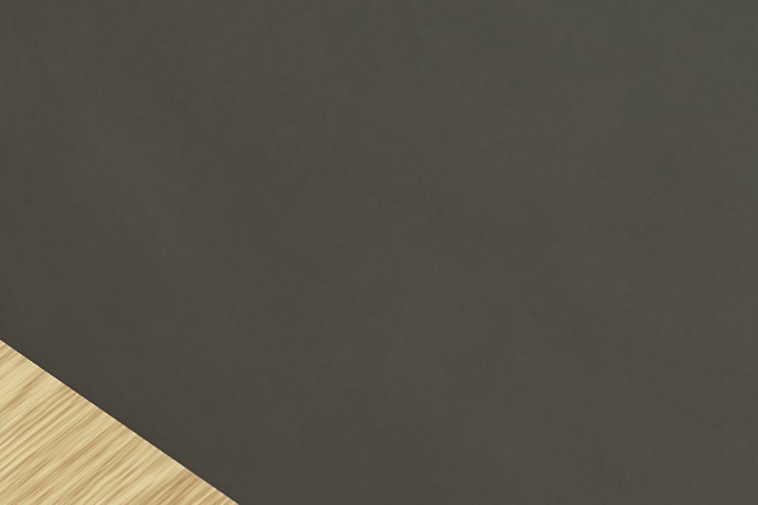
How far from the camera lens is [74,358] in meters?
0.47

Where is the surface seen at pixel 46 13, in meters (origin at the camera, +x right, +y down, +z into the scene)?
(-0.071, -0.051, 0.392)

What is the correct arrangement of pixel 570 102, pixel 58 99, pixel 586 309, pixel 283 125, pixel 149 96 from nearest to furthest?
1. pixel 570 102
2. pixel 586 309
3. pixel 283 125
4. pixel 149 96
5. pixel 58 99

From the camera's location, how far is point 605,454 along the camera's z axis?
340 mm

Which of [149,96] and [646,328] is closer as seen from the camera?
[646,328]

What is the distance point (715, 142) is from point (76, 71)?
0.544 feet

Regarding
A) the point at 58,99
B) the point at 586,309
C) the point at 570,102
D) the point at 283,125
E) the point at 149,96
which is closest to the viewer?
the point at 570,102

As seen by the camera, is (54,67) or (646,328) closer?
(646,328)

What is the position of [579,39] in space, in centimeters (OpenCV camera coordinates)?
(3.2, -3.4, 28.9)

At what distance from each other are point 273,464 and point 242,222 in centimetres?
7.2

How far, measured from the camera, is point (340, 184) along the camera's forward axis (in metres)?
0.35

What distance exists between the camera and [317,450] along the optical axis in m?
0.41

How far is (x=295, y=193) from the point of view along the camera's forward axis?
364mm

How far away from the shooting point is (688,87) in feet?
0.91

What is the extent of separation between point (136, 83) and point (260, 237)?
0.04 m

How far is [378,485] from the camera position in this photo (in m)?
0.40

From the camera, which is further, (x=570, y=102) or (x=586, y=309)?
(x=586, y=309)

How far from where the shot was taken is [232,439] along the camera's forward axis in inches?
17.14

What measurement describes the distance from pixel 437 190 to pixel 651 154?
5.3 cm

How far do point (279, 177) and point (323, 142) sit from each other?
2.0cm

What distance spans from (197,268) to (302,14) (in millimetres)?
90

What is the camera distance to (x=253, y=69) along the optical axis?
0.35 m

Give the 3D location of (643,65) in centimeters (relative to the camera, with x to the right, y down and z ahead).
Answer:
(4.1, -2.9, 28.2)
